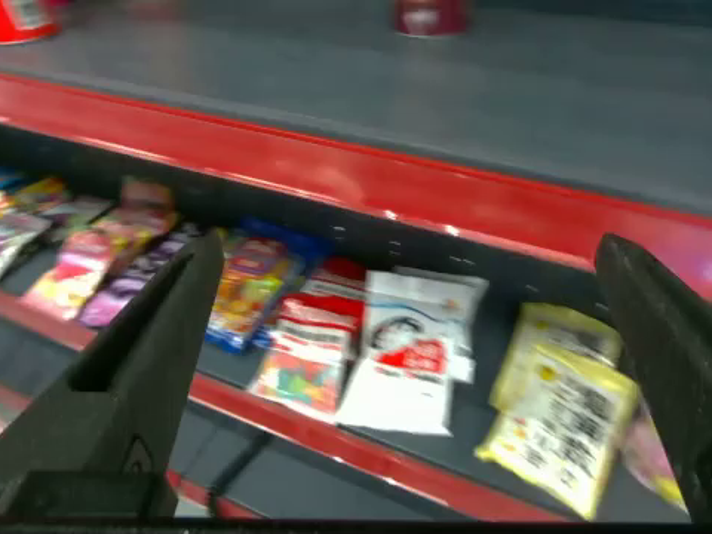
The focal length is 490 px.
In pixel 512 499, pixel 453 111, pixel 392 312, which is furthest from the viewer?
pixel 392 312

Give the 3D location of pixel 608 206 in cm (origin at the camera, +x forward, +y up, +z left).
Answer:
(24.8, 3.1, -13.1)

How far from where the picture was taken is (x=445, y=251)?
74.3cm

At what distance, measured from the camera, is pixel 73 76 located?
1.224 feet

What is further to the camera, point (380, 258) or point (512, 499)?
point (380, 258)

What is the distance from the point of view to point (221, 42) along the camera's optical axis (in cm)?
43.6

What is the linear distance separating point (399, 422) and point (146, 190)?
676mm

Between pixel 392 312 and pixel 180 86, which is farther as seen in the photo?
pixel 392 312

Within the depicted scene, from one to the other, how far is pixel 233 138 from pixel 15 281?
0.725 meters

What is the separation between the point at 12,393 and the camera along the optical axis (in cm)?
116.4

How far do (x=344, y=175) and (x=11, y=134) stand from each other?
1044 mm

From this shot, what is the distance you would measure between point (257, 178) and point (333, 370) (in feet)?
1.195

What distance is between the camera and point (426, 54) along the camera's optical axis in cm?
40.6

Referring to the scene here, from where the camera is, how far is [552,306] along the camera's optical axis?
2.336ft

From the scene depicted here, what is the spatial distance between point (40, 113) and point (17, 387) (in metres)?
1.047

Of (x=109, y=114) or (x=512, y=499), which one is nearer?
(x=109, y=114)

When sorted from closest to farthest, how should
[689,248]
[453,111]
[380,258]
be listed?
1. [689,248]
2. [453,111]
3. [380,258]

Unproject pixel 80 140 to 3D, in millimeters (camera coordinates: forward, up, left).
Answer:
(367, 94, 204)

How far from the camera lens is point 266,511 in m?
0.941

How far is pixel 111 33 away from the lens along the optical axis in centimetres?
46.7

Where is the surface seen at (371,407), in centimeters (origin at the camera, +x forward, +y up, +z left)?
(60.3, -17.4, -2.0)

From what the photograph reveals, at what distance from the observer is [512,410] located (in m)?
0.589

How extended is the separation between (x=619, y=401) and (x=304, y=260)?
48.6 centimetres
